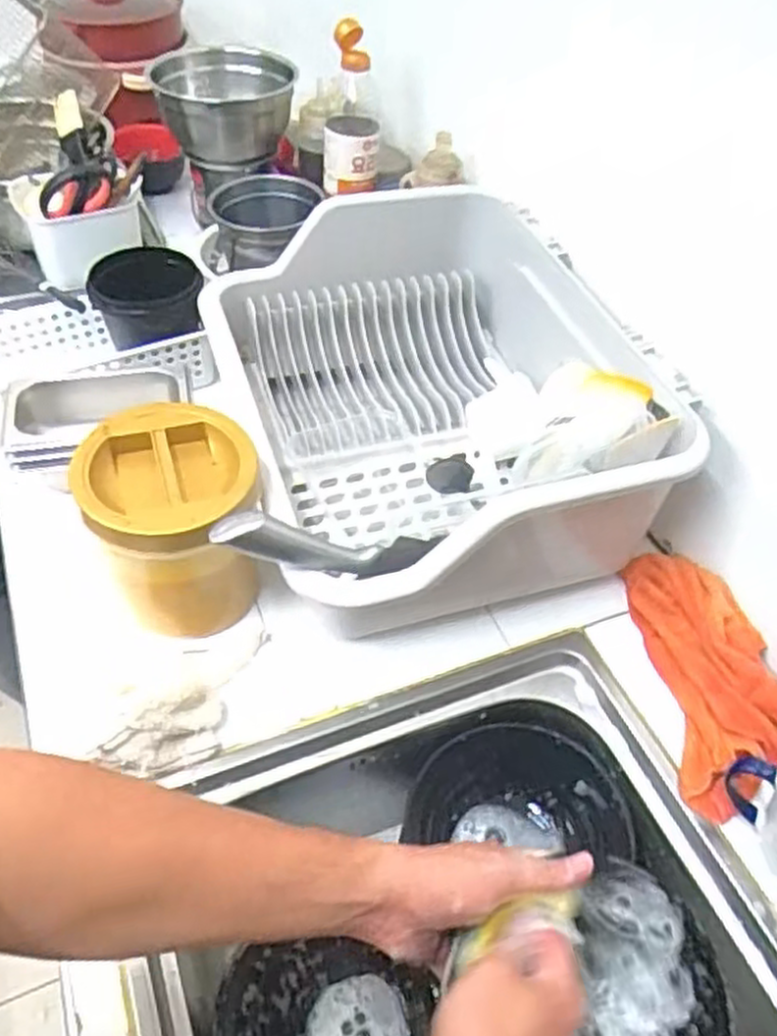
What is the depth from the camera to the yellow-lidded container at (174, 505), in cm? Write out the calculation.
Edge pixels: (172, 402), (172, 637)
Real size across the line of sight ≈ 19.6 cm
Size in pixels = 637 - 402 = 235 px
Focal length ≈ 780 px
Depth = focal length * real size / size in pixels = 780 * 19.6 / 235 = 65.1 cm
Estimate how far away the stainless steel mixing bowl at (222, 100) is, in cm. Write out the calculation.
Edge pixels: (148, 76), (297, 76)
Real size across the line of sight ≈ 19.2 cm
Size in pixels = 297 - 148 = 149 px
Depth = focal length * real size / size in pixels = 780 * 19.2 / 149 = 100.5 cm
